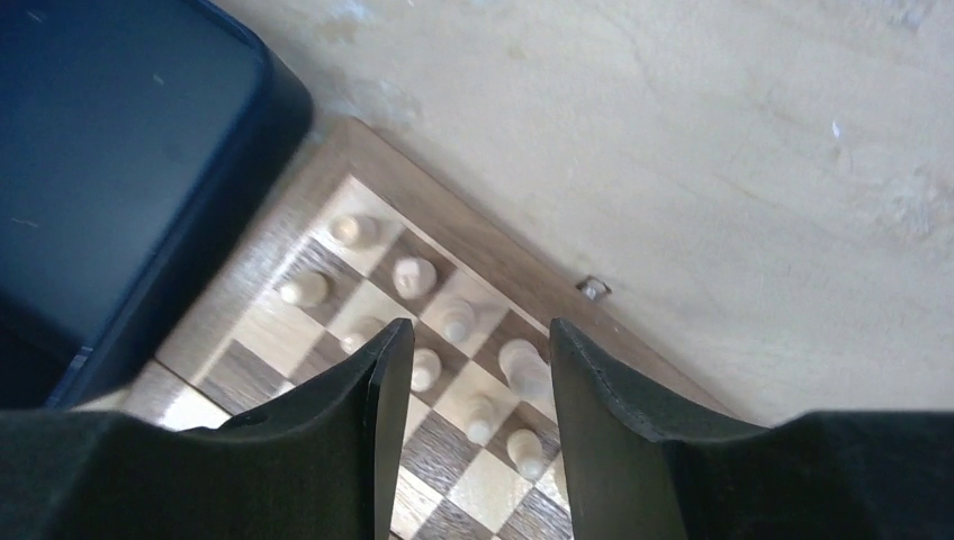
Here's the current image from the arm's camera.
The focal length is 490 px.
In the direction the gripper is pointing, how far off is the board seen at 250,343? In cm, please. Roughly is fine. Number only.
3

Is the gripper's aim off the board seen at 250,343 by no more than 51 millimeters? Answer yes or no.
No

